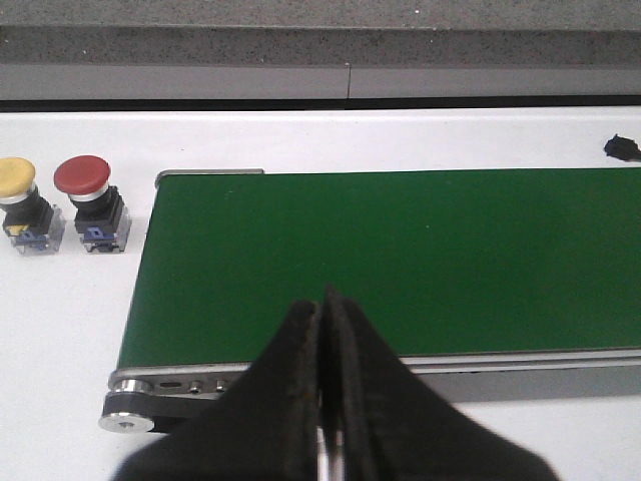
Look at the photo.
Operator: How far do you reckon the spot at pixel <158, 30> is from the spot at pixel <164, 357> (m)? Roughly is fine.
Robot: I get 0.31 m.
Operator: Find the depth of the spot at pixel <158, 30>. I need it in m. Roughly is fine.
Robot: 0.45 m from the camera.
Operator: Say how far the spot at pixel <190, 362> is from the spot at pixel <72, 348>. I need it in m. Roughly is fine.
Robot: That's roughly 0.13 m.
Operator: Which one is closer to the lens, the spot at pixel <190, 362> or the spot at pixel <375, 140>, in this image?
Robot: The nearer one is the spot at pixel <190, 362>.
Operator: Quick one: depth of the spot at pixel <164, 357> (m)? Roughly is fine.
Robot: About 0.27 m from the camera.
